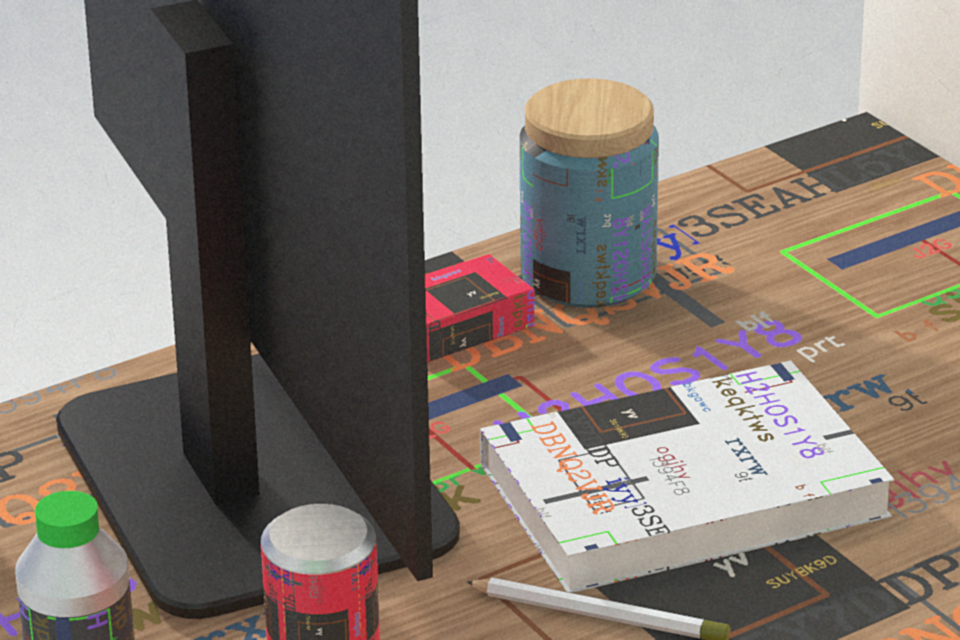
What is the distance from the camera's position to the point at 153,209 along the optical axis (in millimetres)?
3709

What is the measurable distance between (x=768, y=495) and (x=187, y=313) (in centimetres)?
32.0

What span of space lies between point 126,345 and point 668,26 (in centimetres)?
99.1

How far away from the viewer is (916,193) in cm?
199.7

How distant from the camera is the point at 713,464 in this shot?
5.570ft

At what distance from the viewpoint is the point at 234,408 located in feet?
5.480

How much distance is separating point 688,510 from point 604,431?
86 millimetres

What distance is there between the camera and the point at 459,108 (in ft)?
12.843

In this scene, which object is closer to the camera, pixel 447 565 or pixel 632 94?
pixel 447 565

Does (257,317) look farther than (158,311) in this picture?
No

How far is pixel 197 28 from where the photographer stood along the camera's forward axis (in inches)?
62.14

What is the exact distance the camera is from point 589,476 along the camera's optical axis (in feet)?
5.544

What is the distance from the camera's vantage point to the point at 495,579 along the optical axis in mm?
1638

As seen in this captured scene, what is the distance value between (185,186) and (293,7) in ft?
0.583

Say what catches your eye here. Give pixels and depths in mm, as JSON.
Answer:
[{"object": "monitor", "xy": [272, 272], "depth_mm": 1592}, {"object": "jar", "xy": [588, 192], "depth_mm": 1836}]

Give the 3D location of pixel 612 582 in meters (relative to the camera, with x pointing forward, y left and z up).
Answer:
(1.649, -0.069, -0.136)

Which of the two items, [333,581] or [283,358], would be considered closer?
[333,581]

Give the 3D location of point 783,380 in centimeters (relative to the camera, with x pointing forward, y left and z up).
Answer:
(176.8, -16.9, -3.4)
